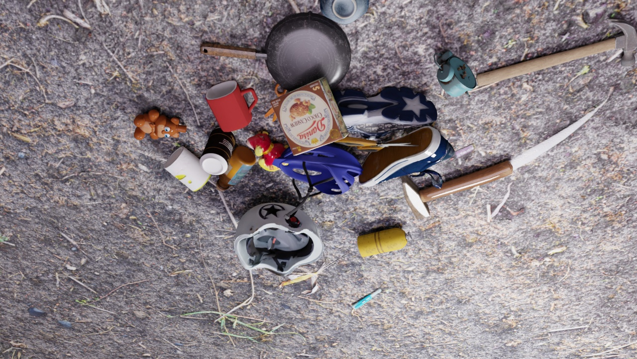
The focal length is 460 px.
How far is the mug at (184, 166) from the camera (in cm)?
128.2
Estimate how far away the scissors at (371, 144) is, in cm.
112.5
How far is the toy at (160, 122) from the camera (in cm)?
120.4
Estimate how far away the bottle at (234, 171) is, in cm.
128.7
